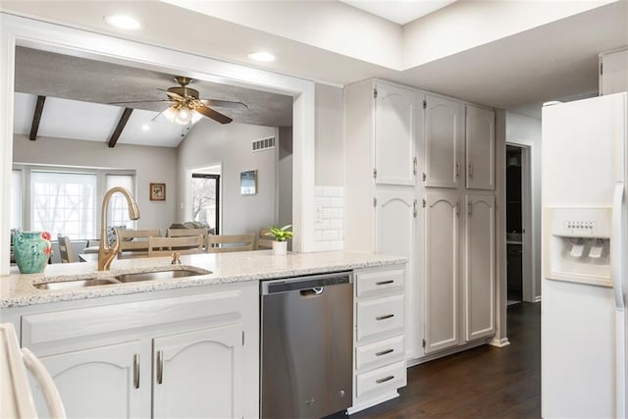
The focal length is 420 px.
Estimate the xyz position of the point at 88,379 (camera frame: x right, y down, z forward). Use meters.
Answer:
(-0.88, 0.67, 1.67)

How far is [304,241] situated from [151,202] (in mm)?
7385

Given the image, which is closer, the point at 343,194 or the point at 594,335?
the point at 594,335

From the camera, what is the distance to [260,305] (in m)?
2.12

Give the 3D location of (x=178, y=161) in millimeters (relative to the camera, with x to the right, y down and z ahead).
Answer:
(-3117, -1103, 9742)

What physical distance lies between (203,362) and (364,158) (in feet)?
5.76

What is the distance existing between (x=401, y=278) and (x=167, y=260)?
1468mm

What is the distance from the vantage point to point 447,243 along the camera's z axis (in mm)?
3432

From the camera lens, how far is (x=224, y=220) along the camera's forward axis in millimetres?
7215

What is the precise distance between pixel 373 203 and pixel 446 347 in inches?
54.4

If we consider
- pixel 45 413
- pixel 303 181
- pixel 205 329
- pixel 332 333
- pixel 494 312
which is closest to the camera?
pixel 45 413

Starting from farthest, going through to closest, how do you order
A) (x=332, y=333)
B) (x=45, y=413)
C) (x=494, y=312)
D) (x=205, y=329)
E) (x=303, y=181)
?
(x=494, y=312) → (x=303, y=181) → (x=332, y=333) → (x=205, y=329) → (x=45, y=413)

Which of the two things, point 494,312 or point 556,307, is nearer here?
point 556,307

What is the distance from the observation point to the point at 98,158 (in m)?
8.92

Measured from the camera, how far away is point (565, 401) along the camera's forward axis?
7.09ft

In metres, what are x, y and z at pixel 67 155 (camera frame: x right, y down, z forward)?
(-4.99, -1.09, 8.59)

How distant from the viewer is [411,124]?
3.17 meters

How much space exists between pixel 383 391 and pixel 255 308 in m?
1.08

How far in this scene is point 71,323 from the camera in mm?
1624

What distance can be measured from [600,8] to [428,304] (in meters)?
2.17

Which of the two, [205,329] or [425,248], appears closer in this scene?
[205,329]

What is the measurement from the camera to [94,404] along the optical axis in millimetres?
1673

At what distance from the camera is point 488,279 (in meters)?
3.74
